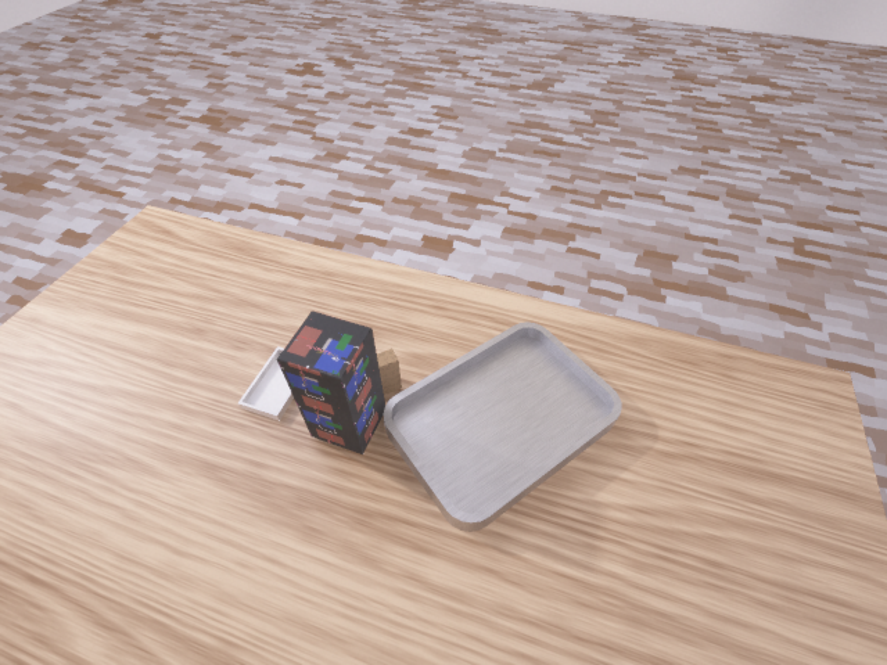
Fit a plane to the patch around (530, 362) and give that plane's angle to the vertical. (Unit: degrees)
90
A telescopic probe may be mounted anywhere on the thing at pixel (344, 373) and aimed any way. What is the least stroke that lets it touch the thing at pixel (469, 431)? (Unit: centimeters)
0.6
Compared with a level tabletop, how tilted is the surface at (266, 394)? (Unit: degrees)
0
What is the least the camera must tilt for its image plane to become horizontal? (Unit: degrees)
39
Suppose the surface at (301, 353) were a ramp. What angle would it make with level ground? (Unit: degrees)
0
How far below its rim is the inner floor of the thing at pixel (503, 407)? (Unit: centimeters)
1.8
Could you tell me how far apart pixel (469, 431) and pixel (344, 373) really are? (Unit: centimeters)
16.8
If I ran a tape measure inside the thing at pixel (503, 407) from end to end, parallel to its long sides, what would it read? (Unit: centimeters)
20.3
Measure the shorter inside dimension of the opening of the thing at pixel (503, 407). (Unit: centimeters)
13.8
